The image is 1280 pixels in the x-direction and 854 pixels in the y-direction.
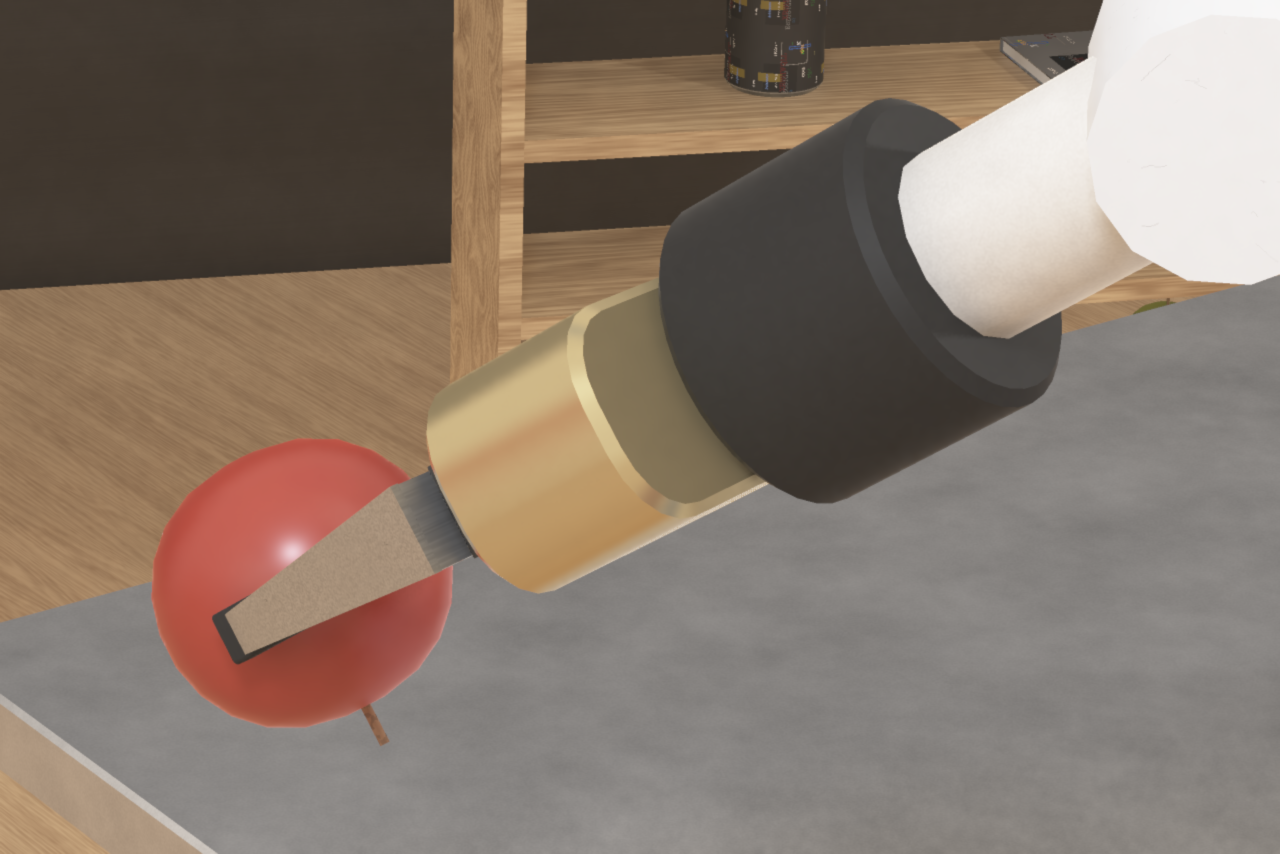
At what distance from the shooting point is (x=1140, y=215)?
0.90 m

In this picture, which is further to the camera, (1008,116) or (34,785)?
(34,785)

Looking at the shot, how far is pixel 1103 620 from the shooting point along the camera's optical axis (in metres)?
1.61

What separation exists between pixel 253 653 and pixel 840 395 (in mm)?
165

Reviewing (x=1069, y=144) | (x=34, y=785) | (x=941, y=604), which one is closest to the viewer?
(x=1069, y=144)

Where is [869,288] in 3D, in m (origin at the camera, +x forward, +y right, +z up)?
(0.931, 0.048, 0.029)

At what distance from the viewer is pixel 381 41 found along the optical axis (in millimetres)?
4064

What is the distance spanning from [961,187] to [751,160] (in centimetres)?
326.8

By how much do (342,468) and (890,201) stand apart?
172mm

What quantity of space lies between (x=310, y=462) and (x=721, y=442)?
0.418 ft

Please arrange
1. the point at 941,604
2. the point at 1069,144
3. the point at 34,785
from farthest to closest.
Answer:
the point at 941,604
the point at 34,785
the point at 1069,144

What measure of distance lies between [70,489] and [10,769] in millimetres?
2139

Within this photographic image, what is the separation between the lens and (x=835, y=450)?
957 millimetres

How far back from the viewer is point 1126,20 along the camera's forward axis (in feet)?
2.99

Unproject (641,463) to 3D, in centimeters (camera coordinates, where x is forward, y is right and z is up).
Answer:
(93.8, 0.0, -0.8)

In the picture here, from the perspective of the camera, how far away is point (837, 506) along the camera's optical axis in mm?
1699

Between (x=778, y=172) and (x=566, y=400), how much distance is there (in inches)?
2.76

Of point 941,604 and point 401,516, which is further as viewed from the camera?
point 941,604

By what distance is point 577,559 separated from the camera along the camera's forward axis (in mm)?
954

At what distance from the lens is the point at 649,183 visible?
164.59 inches

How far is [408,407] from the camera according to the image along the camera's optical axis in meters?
3.84

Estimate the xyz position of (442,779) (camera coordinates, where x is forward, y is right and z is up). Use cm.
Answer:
(148.2, -6.6, -11.7)
